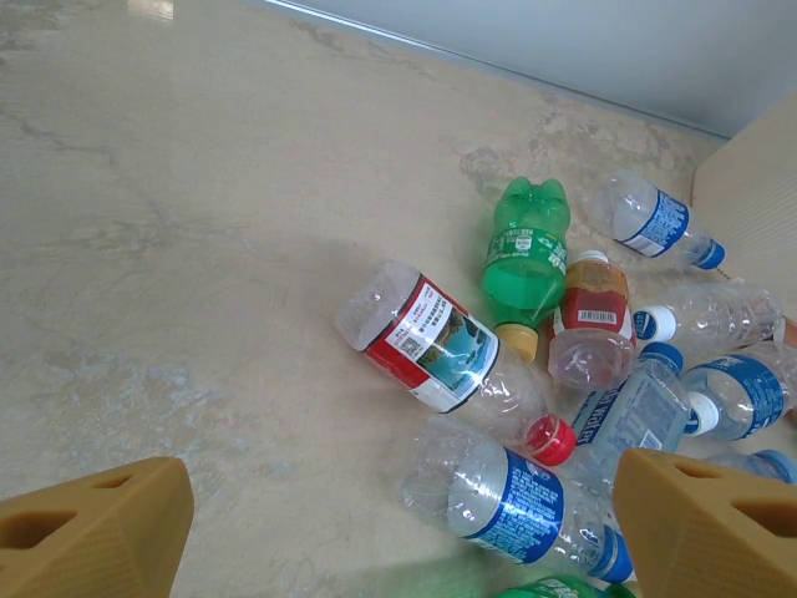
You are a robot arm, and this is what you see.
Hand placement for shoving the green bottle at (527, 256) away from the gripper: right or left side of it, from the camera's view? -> Left.
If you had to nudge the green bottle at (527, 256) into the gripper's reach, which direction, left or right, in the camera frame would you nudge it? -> Left.
